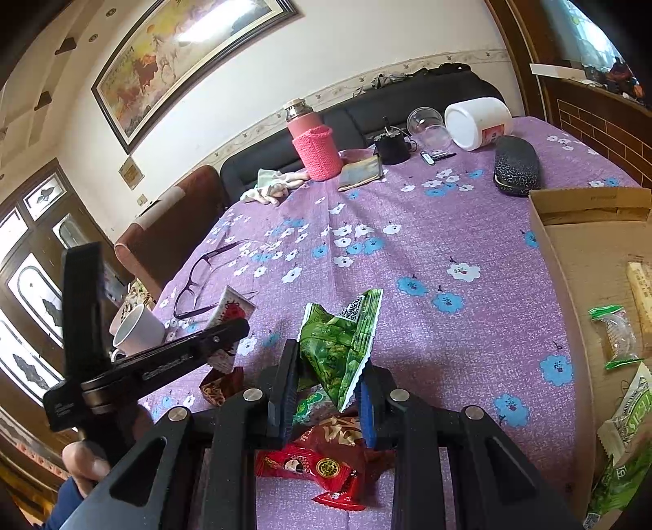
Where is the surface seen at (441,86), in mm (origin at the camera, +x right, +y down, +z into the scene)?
(648, -1063, 935)

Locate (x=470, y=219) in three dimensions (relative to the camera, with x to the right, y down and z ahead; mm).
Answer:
(156, -65, 224)

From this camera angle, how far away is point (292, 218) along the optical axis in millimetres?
422

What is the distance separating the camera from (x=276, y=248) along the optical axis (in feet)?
1.184

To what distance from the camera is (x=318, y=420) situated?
0.485 feet

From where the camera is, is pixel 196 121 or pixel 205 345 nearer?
pixel 205 345

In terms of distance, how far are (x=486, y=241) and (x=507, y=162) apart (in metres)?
0.123

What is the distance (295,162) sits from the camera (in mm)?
1405

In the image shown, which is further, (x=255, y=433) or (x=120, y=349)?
(x=120, y=349)

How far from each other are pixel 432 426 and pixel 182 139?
2.234 metres

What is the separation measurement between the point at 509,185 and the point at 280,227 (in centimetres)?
34.9

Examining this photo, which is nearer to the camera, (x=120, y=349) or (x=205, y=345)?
(x=205, y=345)

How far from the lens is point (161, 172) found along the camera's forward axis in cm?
177.1

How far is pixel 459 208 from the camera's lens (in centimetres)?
24.5

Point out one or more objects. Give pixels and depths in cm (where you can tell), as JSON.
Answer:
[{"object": "black cup", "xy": [391, 147], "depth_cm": 39.9}, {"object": "white mug", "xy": [137, 330], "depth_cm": 28.3}, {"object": "black glasses case", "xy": [516, 165]}, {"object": "green snack packet", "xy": [340, 341], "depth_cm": 10.9}, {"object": "cardboard box", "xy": [587, 253]}]

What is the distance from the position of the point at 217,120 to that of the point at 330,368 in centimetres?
196.9

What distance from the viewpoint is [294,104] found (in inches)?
16.43

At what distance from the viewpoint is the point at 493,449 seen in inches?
1.91
